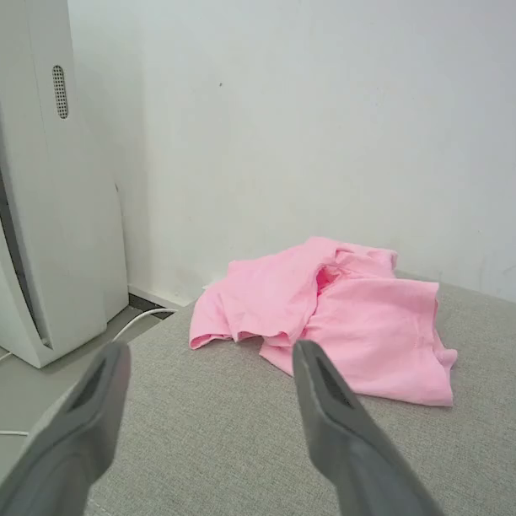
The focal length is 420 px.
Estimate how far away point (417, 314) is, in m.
0.352
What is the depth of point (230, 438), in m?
0.305
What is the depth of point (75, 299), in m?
0.954
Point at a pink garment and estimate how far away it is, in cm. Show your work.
Pixel: (319, 292)
Endpoints: (207, 290), (437, 333)
Span in pixels = √((437 − 207)² + (333 − 290)²) = 234 px
Actual span ≈ 22.6 cm
Distance from the camera = focal length × actual span / span in pixels = 420 × 22.6 / 234 = 40.6 cm
